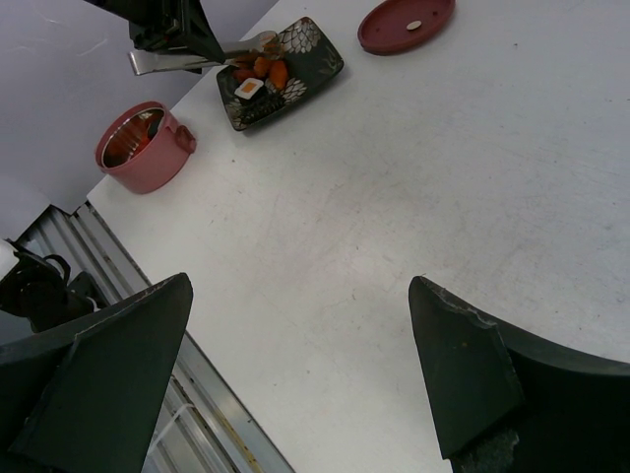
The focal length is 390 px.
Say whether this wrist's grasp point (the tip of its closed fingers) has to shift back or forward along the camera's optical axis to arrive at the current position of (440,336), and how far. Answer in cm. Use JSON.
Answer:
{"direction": "back", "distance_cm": 3.4}

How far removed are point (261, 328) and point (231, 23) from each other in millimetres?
661

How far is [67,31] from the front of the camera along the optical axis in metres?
0.62

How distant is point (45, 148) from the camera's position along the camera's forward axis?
67.3cm

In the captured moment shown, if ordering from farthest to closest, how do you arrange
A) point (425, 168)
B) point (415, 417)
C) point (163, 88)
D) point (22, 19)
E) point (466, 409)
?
1. point (163, 88)
2. point (22, 19)
3. point (425, 168)
4. point (415, 417)
5. point (466, 409)

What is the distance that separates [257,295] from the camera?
0.45 meters

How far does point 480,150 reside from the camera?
1.395 ft

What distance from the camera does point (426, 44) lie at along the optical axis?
542 mm

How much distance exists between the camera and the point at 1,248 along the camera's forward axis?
16.25 inches

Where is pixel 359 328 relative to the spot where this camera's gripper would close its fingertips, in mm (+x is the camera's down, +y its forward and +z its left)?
(69, 233, -50)

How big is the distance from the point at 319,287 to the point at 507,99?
307 millimetres

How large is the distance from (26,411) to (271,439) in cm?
33.8

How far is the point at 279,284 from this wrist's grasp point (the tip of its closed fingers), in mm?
300

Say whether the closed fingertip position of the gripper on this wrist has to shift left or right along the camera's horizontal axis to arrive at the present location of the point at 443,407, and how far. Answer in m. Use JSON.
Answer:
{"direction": "right", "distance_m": 0.044}

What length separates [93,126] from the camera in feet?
2.32

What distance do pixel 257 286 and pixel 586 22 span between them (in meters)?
0.50

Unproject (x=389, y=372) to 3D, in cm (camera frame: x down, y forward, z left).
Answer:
(11.9, 35.1, -6.7)

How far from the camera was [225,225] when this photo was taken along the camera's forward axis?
0.53m

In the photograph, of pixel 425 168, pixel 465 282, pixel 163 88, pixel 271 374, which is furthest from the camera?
pixel 163 88

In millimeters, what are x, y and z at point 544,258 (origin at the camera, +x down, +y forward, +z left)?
(15, 345, -207)

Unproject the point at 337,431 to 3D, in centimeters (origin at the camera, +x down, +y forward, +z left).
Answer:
(16.9, 34.5, -2.0)

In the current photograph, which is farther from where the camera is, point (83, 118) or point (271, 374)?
point (83, 118)

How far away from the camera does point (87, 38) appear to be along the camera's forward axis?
640 mm

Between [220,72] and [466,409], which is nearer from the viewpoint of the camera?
[466,409]

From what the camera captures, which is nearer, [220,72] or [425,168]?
[425,168]

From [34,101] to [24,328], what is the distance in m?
0.38

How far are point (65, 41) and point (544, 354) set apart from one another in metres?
0.79
